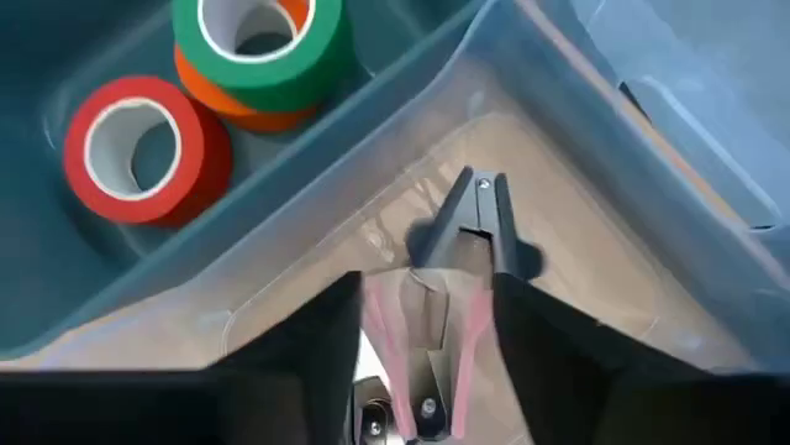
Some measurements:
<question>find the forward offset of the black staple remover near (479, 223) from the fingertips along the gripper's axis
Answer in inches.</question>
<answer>2.0</answer>
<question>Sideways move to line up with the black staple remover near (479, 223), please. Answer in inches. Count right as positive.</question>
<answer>0.9</answer>
